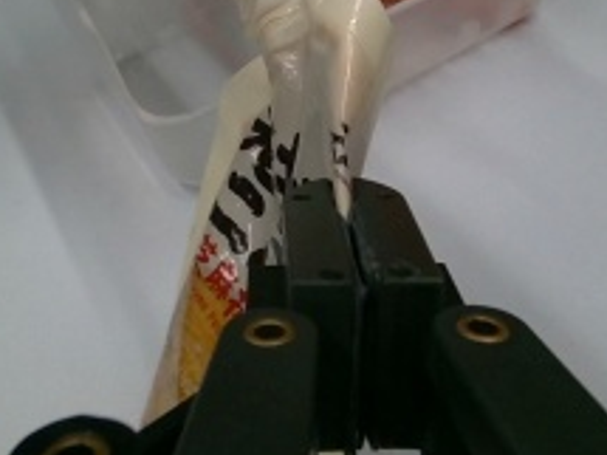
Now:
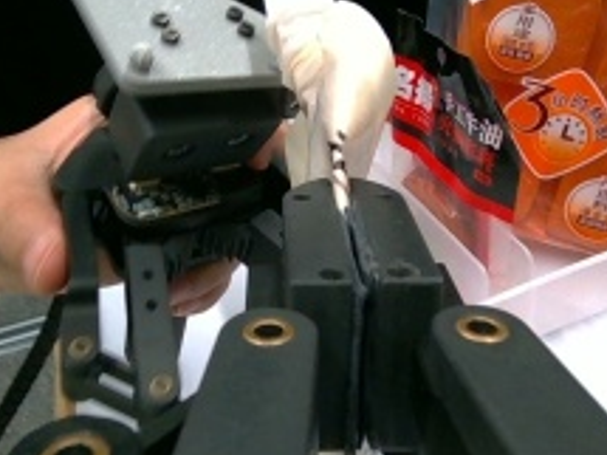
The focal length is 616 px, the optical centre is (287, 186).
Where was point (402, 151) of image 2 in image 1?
out of view
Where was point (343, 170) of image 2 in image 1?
moved
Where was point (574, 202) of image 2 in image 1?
out of view
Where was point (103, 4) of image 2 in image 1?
out of view
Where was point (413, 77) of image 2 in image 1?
out of view
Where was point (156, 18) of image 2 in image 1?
out of view
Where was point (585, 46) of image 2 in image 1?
out of view
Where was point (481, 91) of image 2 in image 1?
out of view
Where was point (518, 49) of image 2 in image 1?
out of view
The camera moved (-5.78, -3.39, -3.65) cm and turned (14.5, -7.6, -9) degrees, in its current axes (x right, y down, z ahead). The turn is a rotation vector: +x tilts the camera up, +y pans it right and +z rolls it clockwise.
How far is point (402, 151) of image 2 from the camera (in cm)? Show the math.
Match in image 1: out of view, so can't triangulate
Depth ≈ 33.6 cm
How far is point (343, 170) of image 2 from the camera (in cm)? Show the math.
Match in image 1: it moved, so can't triangulate
Depth ≈ 11.7 cm
